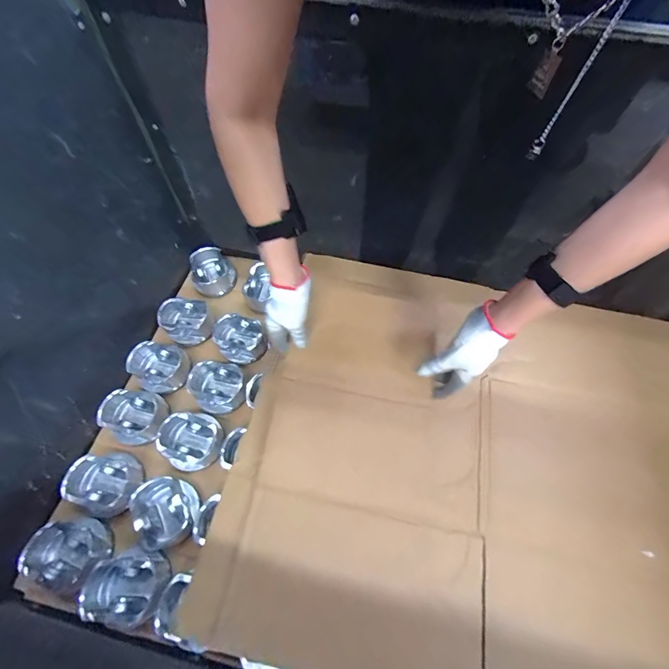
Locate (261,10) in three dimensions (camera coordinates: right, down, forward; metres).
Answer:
(-0.054, -0.237, 0.244)

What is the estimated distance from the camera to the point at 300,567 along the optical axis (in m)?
0.453

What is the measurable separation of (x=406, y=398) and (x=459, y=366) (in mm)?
110

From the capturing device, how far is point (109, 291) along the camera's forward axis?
55.3cm

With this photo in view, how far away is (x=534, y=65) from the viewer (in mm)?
493

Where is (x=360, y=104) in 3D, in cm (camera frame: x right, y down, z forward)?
(4.5, -40.3, 58.5)

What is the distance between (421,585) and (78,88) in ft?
2.633

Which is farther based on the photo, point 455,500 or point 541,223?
point 541,223

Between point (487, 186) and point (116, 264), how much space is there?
656 mm

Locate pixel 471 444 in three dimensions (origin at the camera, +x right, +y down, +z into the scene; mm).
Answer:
(215, 174, 525)

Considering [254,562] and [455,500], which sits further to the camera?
[455,500]

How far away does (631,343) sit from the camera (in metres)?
0.705

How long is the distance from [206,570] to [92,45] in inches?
27.74

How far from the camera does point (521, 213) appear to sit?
0.601m

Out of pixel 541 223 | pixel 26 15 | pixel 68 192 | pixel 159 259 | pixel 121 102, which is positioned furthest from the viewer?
pixel 159 259

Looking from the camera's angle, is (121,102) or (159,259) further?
(159,259)

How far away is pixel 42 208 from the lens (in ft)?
1.418

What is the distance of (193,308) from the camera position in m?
0.672

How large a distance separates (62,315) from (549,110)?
0.797m

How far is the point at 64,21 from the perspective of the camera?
15.58 inches

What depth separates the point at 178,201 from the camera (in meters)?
0.671

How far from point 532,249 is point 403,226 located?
24.2 centimetres

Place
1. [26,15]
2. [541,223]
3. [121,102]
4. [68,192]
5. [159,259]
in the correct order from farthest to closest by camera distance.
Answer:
[159,259]
[541,223]
[121,102]
[68,192]
[26,15]
